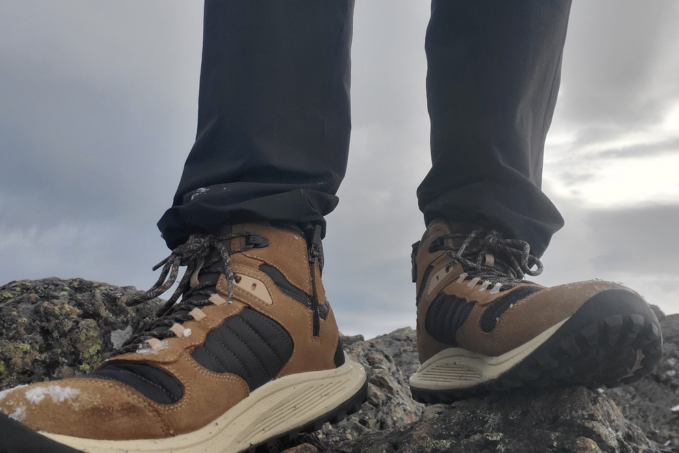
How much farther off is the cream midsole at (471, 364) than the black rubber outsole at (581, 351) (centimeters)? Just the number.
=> 9.8
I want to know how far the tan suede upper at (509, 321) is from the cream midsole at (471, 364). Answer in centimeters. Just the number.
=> 7.0
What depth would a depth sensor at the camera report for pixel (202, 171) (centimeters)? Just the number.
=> 66.1
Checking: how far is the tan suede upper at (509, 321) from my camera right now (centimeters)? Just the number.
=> 61.2
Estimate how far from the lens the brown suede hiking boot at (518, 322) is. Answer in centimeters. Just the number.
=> 60.4
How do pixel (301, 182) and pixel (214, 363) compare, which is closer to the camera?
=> pixel (214, 363)
